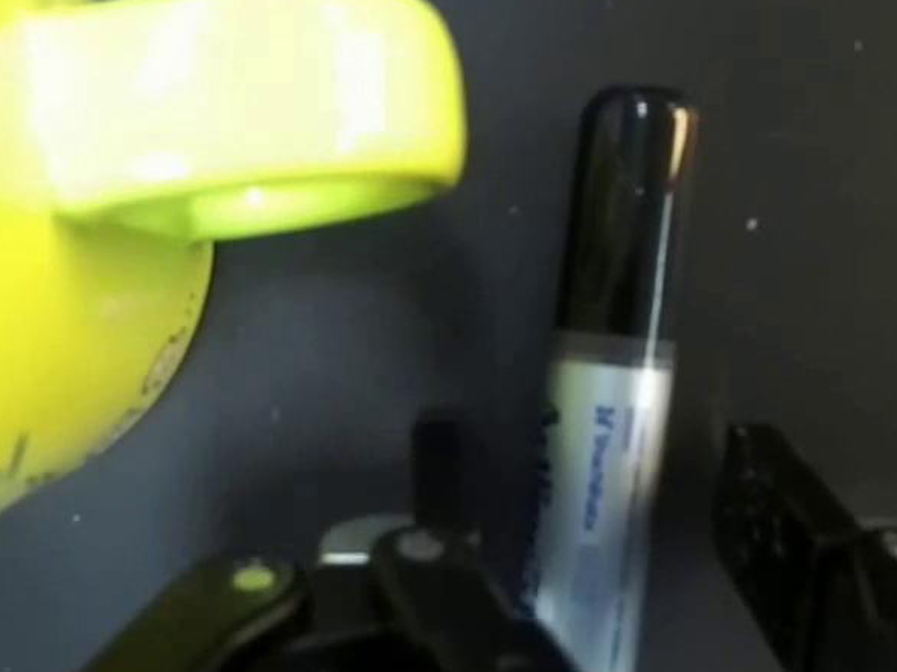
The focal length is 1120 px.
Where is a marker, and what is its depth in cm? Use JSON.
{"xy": [611, 372], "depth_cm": 15.7}
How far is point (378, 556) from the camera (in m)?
0.126
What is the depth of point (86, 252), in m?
0.100
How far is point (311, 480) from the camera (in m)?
0.177
